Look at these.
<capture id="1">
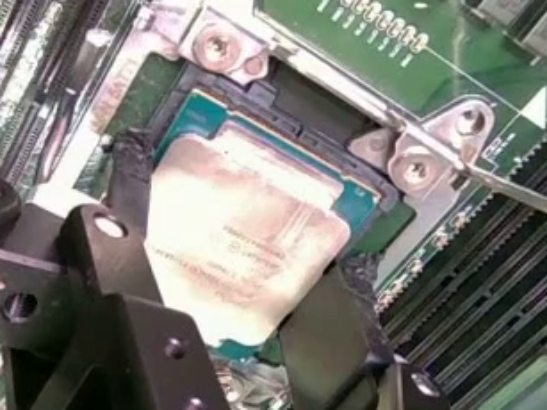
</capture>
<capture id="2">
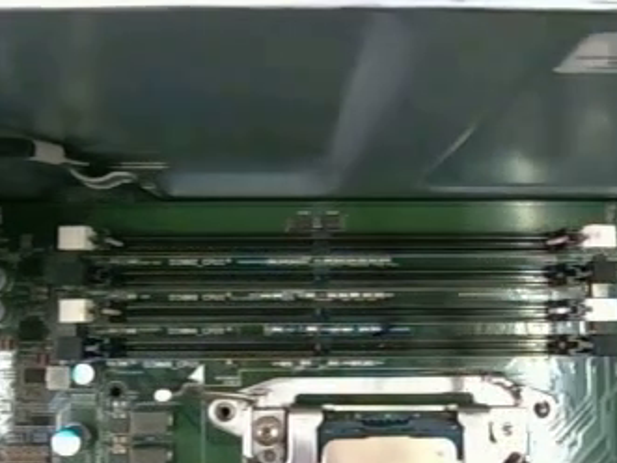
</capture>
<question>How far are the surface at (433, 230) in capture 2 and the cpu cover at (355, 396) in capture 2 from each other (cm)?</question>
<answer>5.5 cm</answer>
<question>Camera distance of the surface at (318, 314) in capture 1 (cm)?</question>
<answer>14.6 cm</answer>
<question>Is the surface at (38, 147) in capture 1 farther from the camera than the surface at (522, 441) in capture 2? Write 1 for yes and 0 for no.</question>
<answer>0</answer>
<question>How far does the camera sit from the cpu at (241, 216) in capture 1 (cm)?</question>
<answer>14.5 cm</answer>
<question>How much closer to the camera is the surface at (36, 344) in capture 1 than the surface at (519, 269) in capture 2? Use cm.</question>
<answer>12.0 cm</answer>
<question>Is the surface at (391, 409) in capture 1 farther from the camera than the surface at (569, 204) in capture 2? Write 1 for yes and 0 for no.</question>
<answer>0</answer>
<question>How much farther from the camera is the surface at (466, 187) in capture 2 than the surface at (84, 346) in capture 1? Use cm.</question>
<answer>12.9 cm</answer>
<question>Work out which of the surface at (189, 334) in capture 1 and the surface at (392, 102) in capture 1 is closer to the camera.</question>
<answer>the surface at (189, 334) in capture 1</answer>
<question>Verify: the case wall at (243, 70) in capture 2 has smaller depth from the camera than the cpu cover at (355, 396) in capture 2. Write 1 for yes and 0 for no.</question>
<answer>1</answer>
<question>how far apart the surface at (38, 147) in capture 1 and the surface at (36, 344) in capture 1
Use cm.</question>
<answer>5.3 cm</answer>
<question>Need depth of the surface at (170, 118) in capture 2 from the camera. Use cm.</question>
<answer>15.6 cm</answer>
